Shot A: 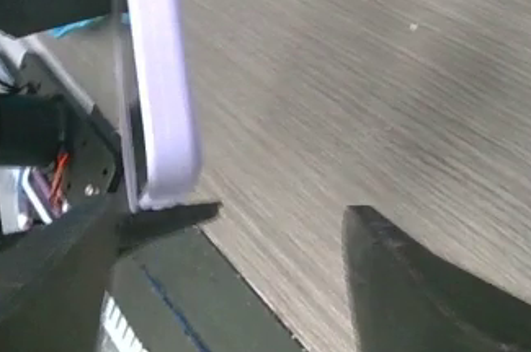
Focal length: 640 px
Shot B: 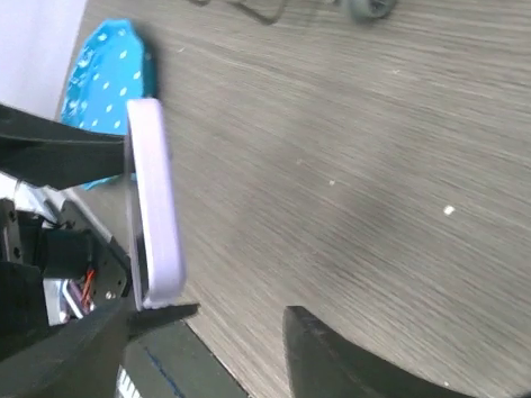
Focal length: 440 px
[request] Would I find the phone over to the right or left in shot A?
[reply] Left
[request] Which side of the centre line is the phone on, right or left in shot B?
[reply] Left
